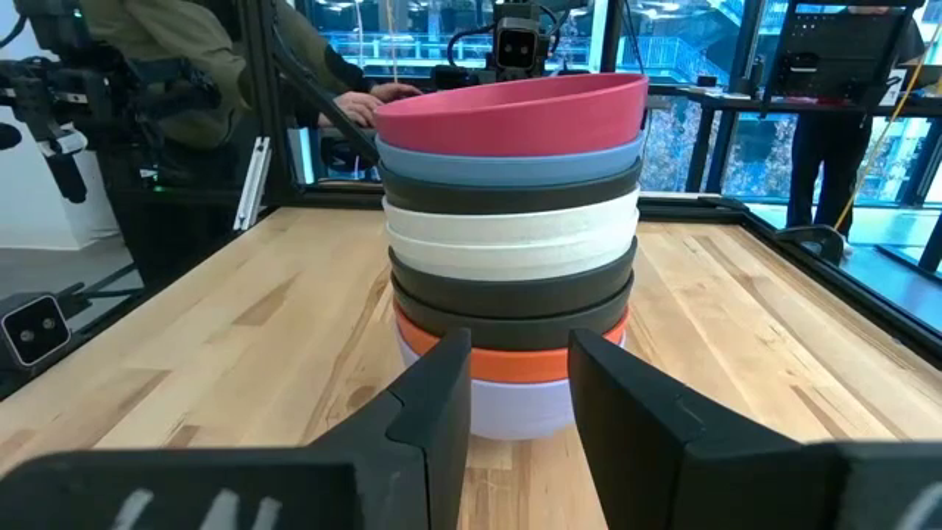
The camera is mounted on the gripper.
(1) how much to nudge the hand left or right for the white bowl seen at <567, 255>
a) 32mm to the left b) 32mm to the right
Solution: b
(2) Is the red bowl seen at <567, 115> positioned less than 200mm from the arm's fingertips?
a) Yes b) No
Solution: a
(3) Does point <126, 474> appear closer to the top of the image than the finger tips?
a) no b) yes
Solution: a
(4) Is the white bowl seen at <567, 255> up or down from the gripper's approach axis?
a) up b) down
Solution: b
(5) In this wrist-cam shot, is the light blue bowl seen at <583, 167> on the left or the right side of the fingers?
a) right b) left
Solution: a
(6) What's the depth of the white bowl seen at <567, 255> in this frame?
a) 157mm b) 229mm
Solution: b
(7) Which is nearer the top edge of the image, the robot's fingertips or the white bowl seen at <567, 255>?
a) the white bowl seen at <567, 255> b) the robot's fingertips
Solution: a
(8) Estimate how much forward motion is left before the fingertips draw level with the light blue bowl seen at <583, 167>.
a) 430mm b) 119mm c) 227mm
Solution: b
